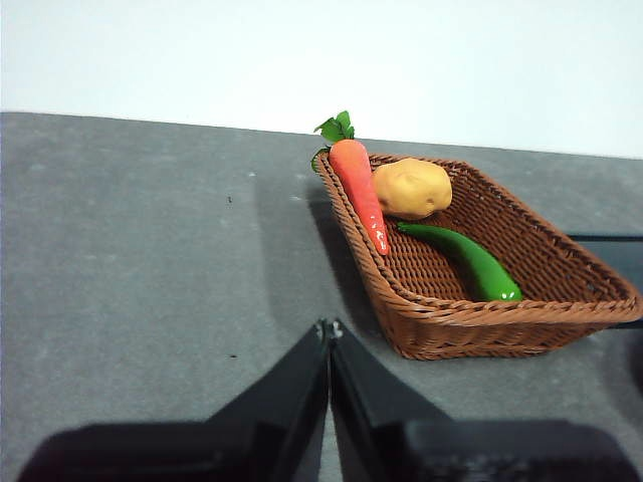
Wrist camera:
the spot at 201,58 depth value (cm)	66.8
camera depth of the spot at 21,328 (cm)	29.6
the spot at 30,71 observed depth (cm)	62.8
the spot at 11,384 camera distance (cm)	25.9
